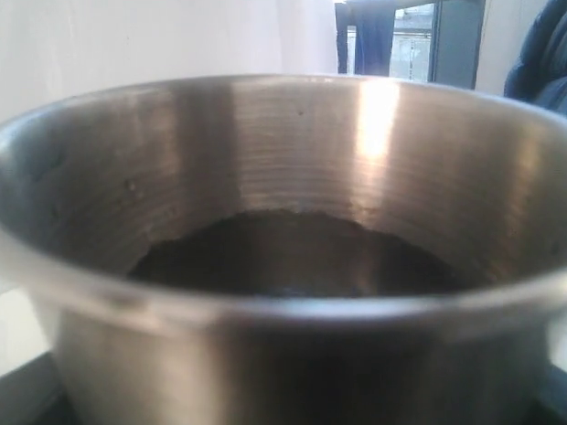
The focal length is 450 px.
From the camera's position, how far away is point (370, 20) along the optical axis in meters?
1.490

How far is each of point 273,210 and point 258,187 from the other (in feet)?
0.036

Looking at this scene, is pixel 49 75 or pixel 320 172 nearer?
pixel 320 172

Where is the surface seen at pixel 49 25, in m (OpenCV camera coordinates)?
(-0.221, -0.177, 0.422)

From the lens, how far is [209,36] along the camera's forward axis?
1.803 ft

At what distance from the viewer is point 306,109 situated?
16.5cm

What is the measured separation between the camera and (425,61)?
2.414 metres

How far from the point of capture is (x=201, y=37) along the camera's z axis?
1.778ft

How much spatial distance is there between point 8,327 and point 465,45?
7.090ft

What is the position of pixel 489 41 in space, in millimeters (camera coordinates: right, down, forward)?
(930, -772, 2021)

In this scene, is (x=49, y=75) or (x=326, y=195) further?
(x=49, y=75)

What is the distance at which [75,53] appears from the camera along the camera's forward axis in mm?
445

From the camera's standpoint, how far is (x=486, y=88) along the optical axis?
6.882ft

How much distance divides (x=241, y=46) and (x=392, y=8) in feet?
3.836

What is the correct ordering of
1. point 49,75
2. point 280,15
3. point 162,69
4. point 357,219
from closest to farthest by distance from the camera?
point 357,219 → point 49,75 → point 162,69 → point 280,15

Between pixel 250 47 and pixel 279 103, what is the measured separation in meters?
0.473

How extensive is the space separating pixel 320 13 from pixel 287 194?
1.929 ft

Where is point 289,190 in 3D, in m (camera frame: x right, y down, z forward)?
(0.002, -0.009, 0.174)

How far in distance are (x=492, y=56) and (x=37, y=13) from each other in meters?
2.069

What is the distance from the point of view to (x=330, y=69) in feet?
2.399

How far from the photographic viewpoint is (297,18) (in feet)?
2.123

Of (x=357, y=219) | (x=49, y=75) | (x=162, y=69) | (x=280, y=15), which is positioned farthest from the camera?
(x=280, y=15)

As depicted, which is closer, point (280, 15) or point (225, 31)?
point (225, 31)
